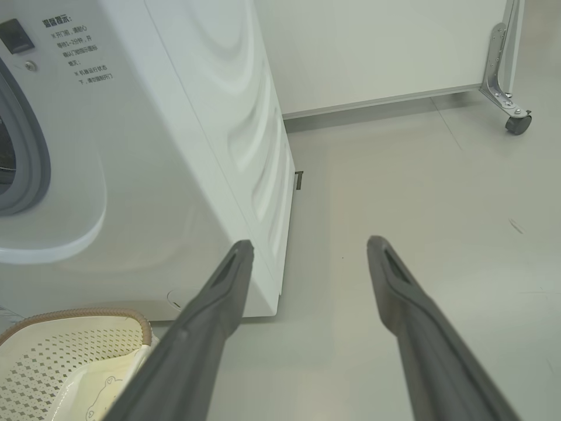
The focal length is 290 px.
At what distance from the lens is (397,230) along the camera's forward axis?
56.5 cm

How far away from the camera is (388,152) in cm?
73.6

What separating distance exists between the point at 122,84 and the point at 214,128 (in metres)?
0.111

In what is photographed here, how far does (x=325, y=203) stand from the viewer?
0.667 meters

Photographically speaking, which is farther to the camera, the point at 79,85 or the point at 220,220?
the point at 220,220

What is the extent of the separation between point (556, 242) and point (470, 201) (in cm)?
16.3

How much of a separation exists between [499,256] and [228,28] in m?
0.565

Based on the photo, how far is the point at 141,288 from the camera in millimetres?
448

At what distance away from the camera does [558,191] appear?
52.8 centimetres

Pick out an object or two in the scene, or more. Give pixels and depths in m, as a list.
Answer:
- basket (55, 351): 0.503 m
- washing machine (171, 145): 0.259 m
- castor (518, 123): 0.653 m

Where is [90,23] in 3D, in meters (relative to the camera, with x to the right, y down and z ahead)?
(-0.125, -0.123, 0.197)

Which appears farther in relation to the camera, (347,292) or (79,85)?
(347,292)

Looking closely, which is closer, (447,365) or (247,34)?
(447,365)

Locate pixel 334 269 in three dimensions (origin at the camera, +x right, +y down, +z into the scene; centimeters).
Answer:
(10.2, 11.2, 54.2)

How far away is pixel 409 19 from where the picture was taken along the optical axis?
25.71 inches

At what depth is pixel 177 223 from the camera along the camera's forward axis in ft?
1.089

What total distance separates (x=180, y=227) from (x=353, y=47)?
0.630m

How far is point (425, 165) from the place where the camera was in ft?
2.203
